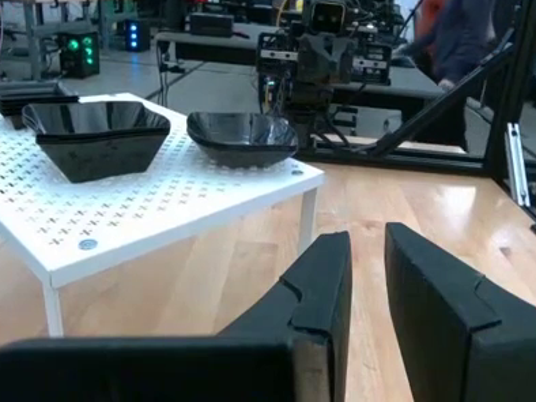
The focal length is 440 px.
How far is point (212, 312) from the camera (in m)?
0.39
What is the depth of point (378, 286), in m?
0.45
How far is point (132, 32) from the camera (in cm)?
393.7
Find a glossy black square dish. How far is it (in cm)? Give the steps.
Location: (245, 141)
Opposite edges: (193, 140), (297, 140)
Apparent span = 297 - 193 = 104 px
Actual span ~ 8.2 cm
Depth = focal length * actual span / apparent span = 440 * 8.2 / 104 = 34.7 cm
